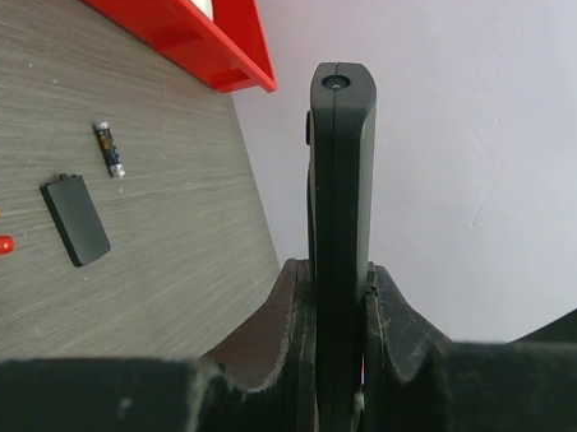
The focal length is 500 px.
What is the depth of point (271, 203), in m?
0.791
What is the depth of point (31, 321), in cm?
27.1
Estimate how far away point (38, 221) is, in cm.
29.7
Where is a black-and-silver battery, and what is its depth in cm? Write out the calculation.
Location: (101, 128)
Edges: (100, 123), (118, 177)
Size in pixels = √((118 − 100)² + (177 − 123)²) = 57 px
Actual size ≈ 4.3 cm
Depth = focal length × actual size / size in pixels = 500 × 4.3 / 57 = 37.7 cm
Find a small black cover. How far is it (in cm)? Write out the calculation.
Location: (67, 198)
Edges: (58, 177), (94, 260)
Size in pixels = √((94 − 58)² + (260 − 177)²) = 90 px
Actual size ≈ 5.8 cm
Depth = focal length × actual size / size in pixels = 500 × 5.8 / 90 = 32.2 cm
